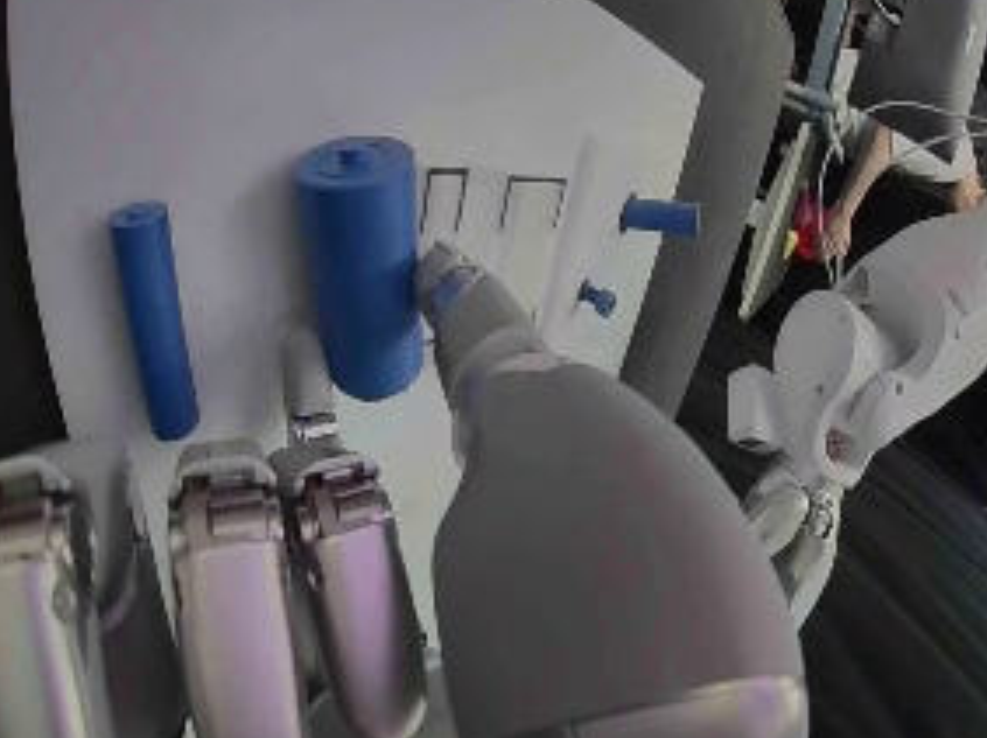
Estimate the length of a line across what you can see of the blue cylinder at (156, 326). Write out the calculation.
True span ≈ 5.0 cm
Endpoints: (136, 203), (175, 438)
Span in pixels = √((175 - 136)² + (438 - 203)²) = 238 px
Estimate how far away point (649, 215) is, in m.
0.254
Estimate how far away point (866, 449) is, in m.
0.255
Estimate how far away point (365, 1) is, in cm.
11.6
